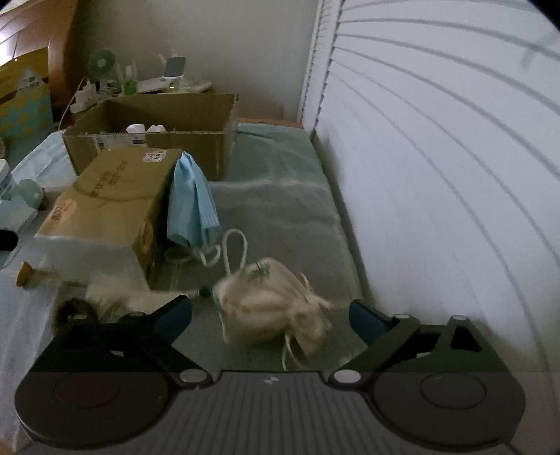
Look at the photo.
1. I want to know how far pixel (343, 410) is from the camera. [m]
0.044
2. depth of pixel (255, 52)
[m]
0.761
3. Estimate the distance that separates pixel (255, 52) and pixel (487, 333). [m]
0.996
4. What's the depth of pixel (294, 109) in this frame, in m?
0.915
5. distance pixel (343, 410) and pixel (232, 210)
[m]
0.229
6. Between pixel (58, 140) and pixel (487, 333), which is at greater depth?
pixel (58, 140)
